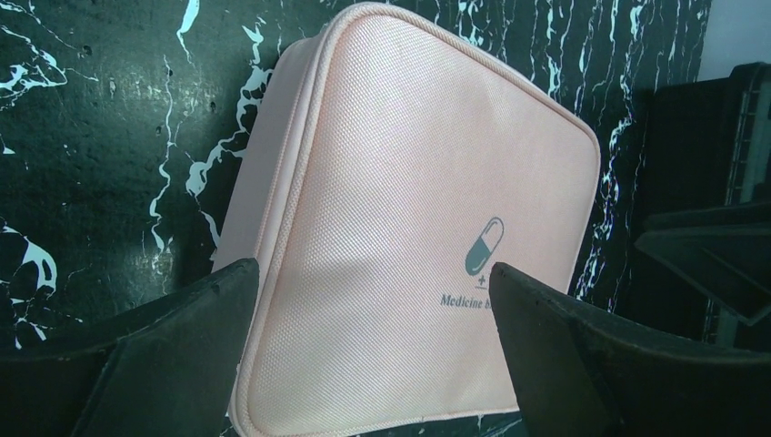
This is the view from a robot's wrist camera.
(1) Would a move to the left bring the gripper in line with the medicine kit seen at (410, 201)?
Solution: no
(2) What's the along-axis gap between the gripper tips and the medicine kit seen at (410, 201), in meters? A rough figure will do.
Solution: 0.05
